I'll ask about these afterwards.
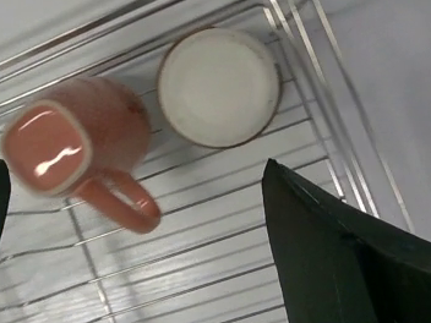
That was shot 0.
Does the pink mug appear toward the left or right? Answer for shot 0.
left

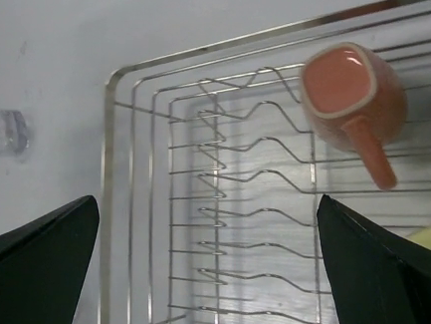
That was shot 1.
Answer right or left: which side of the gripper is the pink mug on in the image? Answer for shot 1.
right

